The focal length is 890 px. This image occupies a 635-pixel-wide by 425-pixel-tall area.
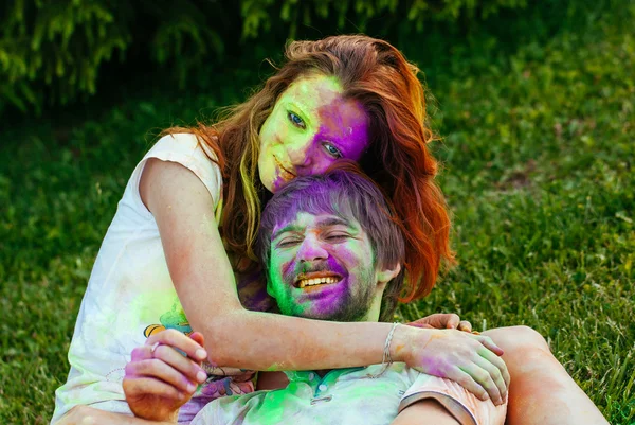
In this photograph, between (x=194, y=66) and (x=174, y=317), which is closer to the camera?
(x=174, y=317)

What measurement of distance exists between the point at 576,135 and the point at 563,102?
15.4 inches

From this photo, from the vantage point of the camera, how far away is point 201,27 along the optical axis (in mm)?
6535

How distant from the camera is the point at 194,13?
254 inches

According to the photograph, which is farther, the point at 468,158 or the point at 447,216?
the point at 468,158

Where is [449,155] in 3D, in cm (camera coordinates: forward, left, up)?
(561, -83, 36)

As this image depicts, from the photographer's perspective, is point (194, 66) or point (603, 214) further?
point (194, 66)

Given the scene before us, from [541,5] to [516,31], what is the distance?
0.42 metres

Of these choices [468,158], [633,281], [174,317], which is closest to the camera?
[174,317]

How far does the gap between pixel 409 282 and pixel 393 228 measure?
1.26ft

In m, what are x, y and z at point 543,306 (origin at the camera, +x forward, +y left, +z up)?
(3.97, -1.01, -0.42)

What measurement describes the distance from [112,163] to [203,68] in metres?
1.21

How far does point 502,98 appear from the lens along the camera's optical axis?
6129 mm

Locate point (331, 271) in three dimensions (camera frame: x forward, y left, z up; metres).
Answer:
(3.06, -0.05, -0.21)

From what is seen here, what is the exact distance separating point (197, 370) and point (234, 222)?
1.03 m

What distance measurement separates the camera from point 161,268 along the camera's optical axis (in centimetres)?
323

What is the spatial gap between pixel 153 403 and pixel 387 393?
29.7 inches

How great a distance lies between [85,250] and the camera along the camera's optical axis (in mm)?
5258

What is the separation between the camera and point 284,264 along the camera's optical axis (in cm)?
312

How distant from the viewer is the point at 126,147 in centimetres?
638

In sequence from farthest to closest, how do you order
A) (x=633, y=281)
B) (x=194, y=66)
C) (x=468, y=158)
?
(x=194, y=66) → (x=468, y=158) → (x=633, y=281)

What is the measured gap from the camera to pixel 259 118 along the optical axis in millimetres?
3484

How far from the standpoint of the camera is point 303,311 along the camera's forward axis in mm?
3057
